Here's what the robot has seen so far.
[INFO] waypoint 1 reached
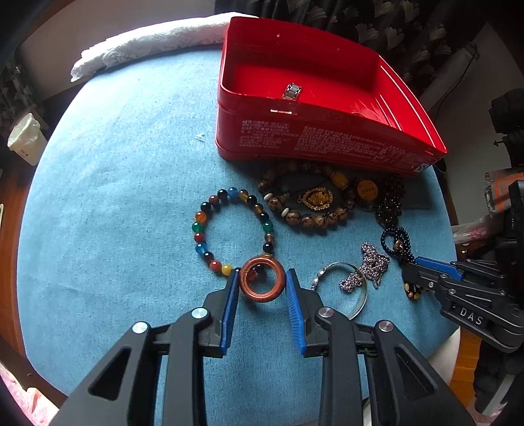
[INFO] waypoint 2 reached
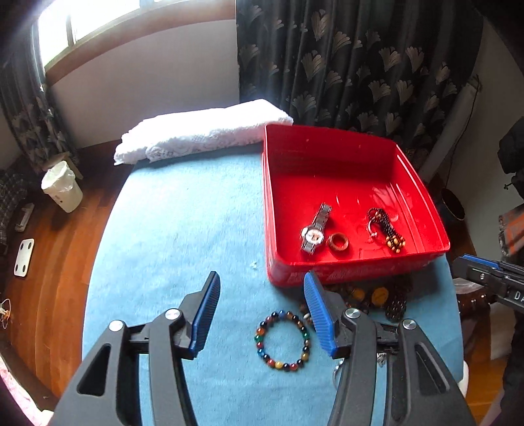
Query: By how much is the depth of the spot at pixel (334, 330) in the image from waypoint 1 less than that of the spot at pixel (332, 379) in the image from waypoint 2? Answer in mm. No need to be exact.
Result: 94 millimeters
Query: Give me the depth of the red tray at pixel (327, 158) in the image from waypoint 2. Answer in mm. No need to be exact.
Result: 341 millimeters
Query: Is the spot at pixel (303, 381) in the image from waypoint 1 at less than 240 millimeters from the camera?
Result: yes
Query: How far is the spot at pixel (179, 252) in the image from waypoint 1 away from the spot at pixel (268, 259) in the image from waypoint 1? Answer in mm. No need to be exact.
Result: 63 millimeters
